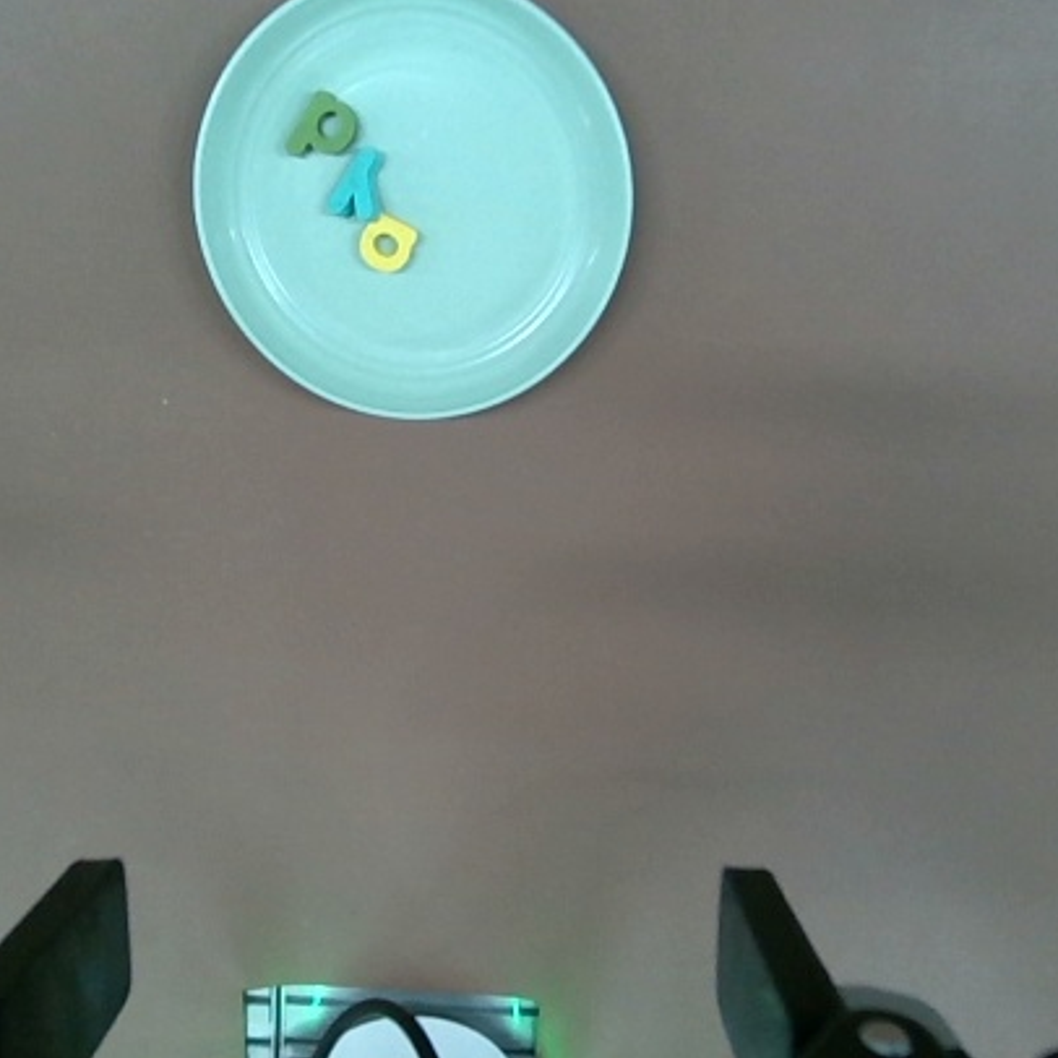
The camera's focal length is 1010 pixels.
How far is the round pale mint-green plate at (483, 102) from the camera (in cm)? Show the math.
Real size ≈ 19.6 cm
Edges: (254, 31), (571, 348)
Apparent size = √((571 − 254)² + (348 − 31)²) = 448 px
Distance = focal length × real size ÷ apparent size = 1010 × 19.6 ÷ 448 = 44.2 cm
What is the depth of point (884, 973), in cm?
67.7
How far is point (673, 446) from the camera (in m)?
0.529
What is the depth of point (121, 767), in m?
0.599
